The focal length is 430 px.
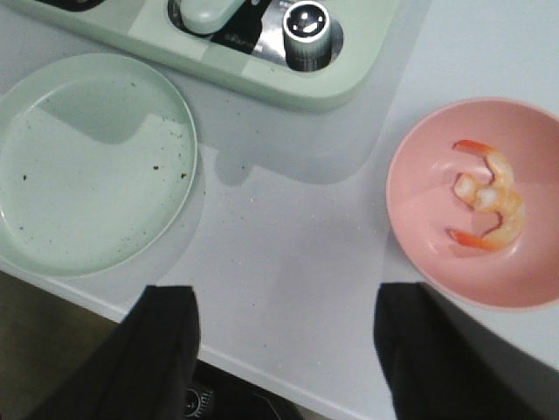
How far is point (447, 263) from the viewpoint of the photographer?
0.310 m

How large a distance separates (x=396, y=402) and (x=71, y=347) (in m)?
1.176

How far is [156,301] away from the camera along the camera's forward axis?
10.2cm

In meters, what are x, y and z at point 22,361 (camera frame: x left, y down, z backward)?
(0.638, 0.406, -1.088)

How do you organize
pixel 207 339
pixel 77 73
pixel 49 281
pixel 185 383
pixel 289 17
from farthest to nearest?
pixel 77 73 > pixel 49 281 > pixel 207 339 > pixel 289 17 > pixel 185 383

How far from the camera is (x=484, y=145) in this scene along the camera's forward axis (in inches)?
12.45

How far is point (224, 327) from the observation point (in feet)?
1.044

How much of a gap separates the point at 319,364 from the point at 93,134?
0.856 feet

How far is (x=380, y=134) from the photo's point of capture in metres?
0.353

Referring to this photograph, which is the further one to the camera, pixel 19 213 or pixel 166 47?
pixel 19 213

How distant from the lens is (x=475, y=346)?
0.080 m

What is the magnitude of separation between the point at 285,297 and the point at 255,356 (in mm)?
46

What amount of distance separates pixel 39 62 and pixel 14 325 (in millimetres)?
961

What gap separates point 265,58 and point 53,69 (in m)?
0.192

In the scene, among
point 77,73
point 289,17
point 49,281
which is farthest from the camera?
point 77,73

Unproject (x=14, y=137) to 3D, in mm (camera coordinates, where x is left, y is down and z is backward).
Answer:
(225, -53, -373)

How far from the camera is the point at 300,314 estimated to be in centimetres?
31.7

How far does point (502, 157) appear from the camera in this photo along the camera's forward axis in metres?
0.316

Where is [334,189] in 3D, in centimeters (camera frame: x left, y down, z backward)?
(-4.7, -0.8, -34.2)

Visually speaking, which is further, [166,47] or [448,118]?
[166,47]

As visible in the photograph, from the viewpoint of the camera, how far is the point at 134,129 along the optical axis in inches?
14.41

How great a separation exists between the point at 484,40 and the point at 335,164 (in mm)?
168

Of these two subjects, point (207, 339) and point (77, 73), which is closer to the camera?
point (207, 339)
